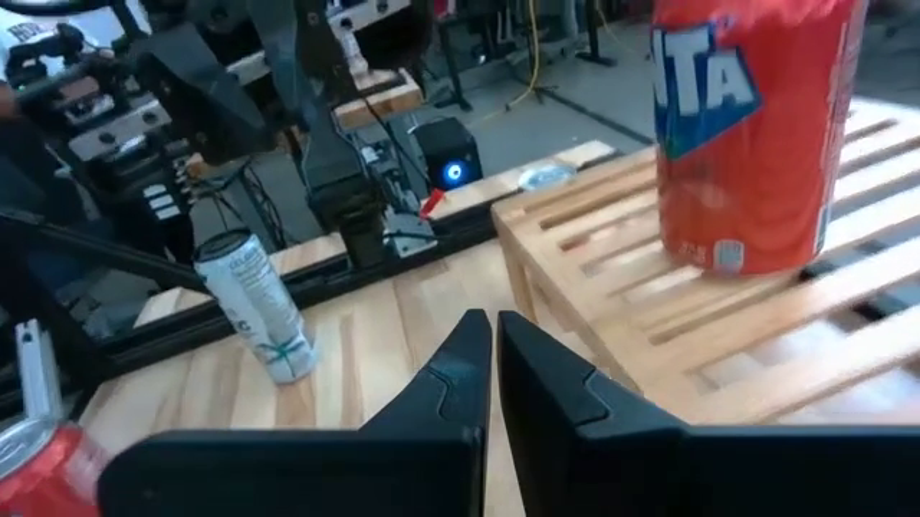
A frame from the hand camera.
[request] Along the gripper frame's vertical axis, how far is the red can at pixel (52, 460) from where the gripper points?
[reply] 179 mm down
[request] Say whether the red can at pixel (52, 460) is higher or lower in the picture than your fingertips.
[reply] lower
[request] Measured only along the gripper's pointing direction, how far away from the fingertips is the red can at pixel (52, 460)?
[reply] 141 mm
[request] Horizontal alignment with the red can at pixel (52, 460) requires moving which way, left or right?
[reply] left
